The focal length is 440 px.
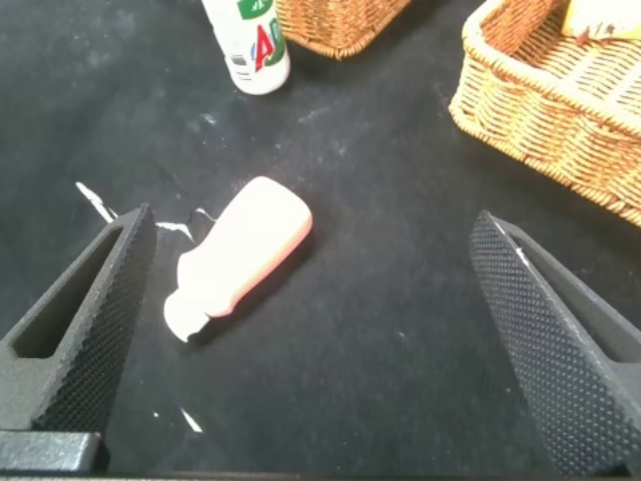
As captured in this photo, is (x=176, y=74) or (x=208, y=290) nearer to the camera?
(x=208, y=290)

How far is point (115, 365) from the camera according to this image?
0.303 feet

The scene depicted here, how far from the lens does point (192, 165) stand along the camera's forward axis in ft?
1.13

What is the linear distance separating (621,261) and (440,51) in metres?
0.20

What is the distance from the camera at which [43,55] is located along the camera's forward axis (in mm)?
436

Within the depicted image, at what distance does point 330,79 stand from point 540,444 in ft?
0.95

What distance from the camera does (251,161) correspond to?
13.24 inches

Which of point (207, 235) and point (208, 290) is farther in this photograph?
point (207, 235)

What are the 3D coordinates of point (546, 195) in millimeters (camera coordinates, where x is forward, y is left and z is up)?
(289, -143, 28)

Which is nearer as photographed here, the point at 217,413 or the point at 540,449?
the point at 540,449

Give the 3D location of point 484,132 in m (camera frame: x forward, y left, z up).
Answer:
(0.309, -0.111, 0.074)

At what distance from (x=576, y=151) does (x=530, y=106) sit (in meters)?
0.04

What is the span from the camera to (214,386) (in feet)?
0.87

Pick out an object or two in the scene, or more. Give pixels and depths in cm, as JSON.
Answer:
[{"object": "tube", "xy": [237, 254], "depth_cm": 27.3}]

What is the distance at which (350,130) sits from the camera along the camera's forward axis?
33.5 centimetres

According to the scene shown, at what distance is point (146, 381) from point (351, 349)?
0.442 feet

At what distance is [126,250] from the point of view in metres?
0.10

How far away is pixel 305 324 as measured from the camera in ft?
0.90
